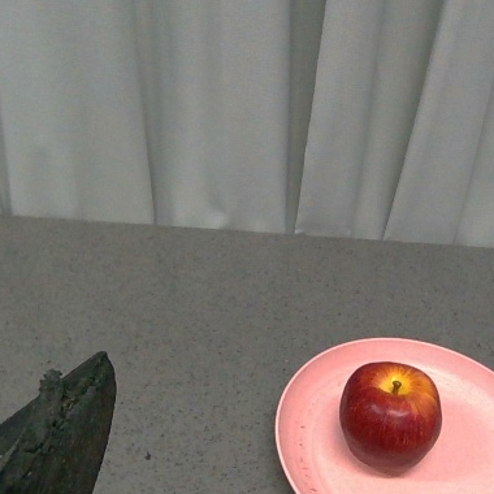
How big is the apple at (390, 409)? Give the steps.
Actual size: about 8.3 cm
Edges: (390, 362), (390, 472)
Size in pixels = 472 - 362 = 110 px
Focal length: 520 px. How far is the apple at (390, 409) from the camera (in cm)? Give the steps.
Distance = focal length * actual size / size in pixels = 520 * 8.3 / 110 = 39.2 cm
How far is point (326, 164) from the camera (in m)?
0.67
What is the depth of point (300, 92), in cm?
64.3
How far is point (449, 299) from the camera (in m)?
0.63
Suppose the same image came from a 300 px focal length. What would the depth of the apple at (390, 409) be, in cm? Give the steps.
Distance = focal length * actual size / size in pixels = 300 * 8.3 / 110 = 22.6 cm
